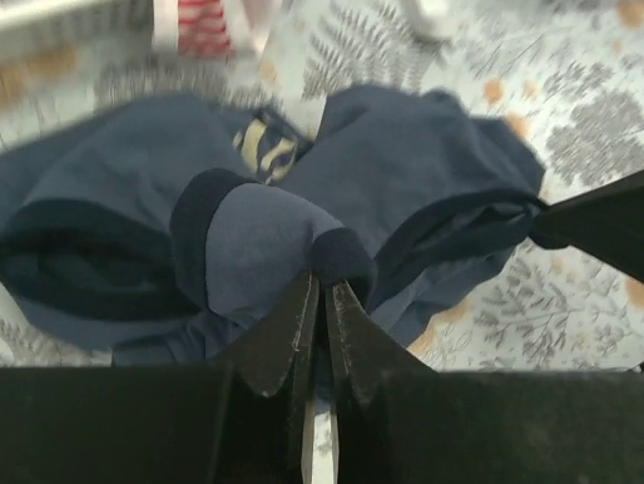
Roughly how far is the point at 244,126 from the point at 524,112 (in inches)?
11.46

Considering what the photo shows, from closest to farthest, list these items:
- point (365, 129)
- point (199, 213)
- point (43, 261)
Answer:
point (199, 213) < point (43, 261) < point (365, 129)

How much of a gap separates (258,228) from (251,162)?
0.416 ft

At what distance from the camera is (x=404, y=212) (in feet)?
1.005

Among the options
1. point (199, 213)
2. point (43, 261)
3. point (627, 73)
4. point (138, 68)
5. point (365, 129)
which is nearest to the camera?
point (199, 213)

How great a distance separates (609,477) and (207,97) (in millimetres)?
346

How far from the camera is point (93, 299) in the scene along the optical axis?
263 mm

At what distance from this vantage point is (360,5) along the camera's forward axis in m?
0.398

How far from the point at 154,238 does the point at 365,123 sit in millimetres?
139

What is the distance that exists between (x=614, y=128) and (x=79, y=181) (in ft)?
1.618

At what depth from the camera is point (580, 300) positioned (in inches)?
17.39

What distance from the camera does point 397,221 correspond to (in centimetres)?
30.6

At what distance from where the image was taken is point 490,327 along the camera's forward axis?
402 millimetres

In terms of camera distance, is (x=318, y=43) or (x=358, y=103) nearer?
(x=358, y=103)

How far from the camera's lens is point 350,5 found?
394 millimetres

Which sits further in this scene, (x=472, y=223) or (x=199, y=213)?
(x=472, y=223)

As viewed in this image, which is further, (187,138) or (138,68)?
(138,68)

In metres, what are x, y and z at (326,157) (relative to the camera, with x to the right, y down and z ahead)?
(0.003, -0.050, 0.288)

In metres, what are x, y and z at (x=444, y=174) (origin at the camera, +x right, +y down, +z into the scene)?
(0.078, -0.043, 0.314)

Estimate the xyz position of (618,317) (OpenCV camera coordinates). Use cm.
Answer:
(27.7, 7.1, 45.6)

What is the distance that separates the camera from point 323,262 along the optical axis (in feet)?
0.476

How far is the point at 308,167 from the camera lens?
0.938 feet

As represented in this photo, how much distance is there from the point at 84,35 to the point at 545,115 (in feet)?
1.287
